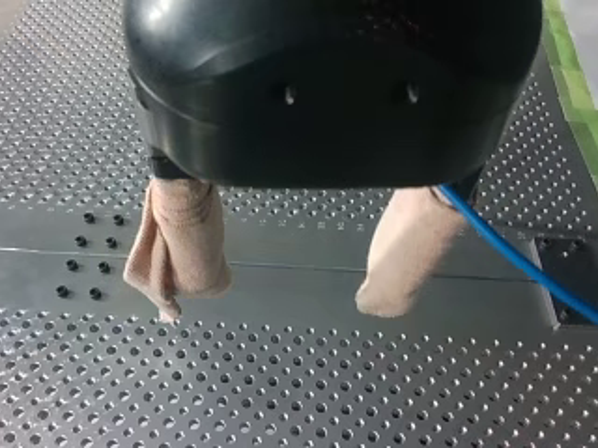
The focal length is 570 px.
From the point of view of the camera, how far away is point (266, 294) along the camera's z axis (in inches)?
20.56

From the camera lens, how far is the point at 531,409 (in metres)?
0.464

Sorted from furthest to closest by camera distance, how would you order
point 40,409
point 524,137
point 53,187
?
1. point 524,137
2. point 53,187
3. point 40,409

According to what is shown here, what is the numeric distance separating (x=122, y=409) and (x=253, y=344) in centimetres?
11.9

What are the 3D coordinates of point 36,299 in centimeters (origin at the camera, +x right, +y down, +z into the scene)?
(-23.9, 6.9, 50.5)

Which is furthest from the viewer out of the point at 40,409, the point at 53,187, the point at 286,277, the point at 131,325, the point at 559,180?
the point at 559,180

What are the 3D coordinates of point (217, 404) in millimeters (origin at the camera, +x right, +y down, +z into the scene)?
(-65, 145, 450)

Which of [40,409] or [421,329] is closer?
[40,409]

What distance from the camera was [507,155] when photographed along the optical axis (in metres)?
0.660

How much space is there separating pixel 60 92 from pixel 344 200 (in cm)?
38.5

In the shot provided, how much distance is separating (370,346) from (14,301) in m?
0.323

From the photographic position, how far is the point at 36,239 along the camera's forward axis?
1.802ft

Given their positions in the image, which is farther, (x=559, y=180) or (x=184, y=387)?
(x=559, y=180)

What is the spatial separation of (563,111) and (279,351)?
0.480 metres

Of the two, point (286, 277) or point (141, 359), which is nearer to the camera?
point (141, 359)

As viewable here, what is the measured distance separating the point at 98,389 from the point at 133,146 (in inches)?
11.62

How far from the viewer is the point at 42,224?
56.1 centimetres

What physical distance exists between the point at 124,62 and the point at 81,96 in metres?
0.083

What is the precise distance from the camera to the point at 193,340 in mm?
486

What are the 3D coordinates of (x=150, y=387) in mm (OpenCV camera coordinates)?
(-122, 134, 456)

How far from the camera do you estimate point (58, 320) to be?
49.2 cm

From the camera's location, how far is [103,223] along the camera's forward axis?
56.7 centimetres

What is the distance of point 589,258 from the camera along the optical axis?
56.5 centimetres
